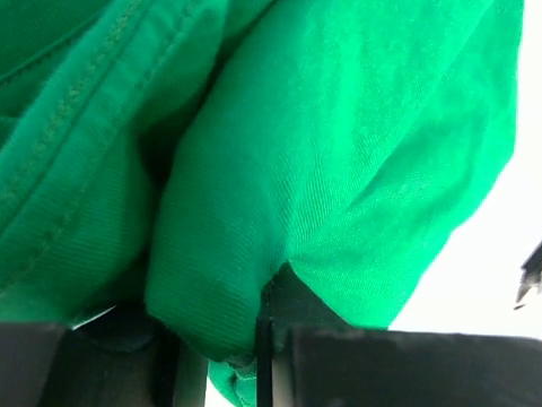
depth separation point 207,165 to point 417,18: 42 mm.
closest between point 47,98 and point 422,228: Point 47,98.
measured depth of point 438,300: 364 mm.
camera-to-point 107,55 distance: 83 mm.
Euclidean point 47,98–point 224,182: 38 mm.
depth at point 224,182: 94 mm.
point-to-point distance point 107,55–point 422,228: 159 mm.
